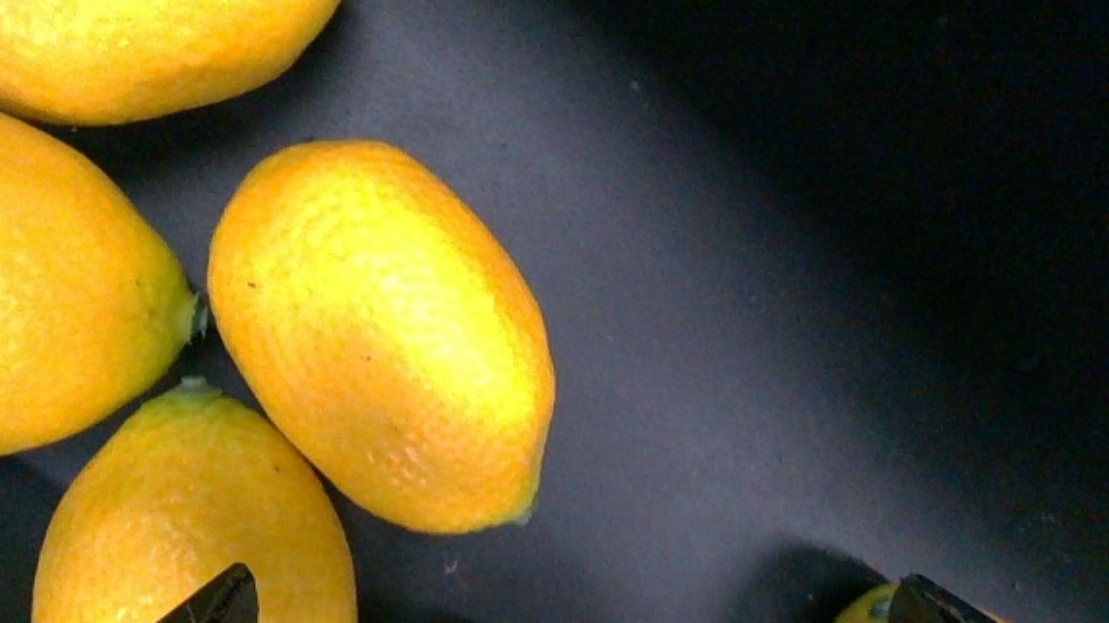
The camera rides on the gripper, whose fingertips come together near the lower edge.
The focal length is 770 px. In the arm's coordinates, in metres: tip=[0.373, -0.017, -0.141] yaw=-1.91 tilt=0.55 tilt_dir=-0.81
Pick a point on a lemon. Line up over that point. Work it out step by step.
Lemon: at (384, 329)
Spot straight below the gripper: (487, 536)
Error right in the picture ≈ -0.021 m
Error up in the picture ≈ 0.036 m
Picture right, in the arm's axes = (cos(yaw), sin(yaw)) = (cos(-1.91), sin(-1.91)) = (-0.333, -0.943)
Picture up, in the arm's axes = (-sin(yaw), cos(yaw)) = (0.943, -0.333)
Move = error right · picture right + error up · picture up = -0.021 · (-0.333, -0.943) + 0.036 · (0.943, -0.333) = (0.041, 0.008) m
New position = tip + move = (0.373, -0.017) + (0.041, 0.008) = (0.414, -0.009) m
Distance to move = √(0.041² + 0.008²) = 0.042 m
Lined up before moving (within 0.02 m)? 0.042 ≥ 0.02, so no
